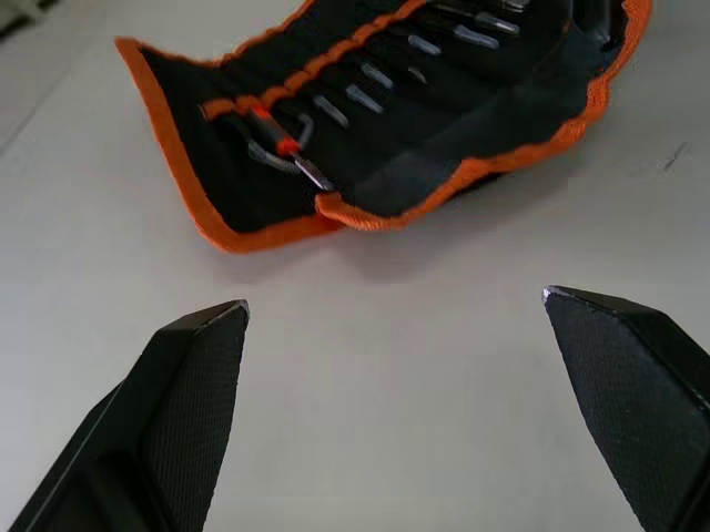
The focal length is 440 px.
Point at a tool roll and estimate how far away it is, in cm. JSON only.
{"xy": [366, 110], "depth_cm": 20.3}
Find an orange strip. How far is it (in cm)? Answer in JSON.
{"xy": [472, 171], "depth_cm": 14.4}
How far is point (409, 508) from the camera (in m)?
0.107
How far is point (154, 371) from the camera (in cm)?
6.5
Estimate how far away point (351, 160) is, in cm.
18.5
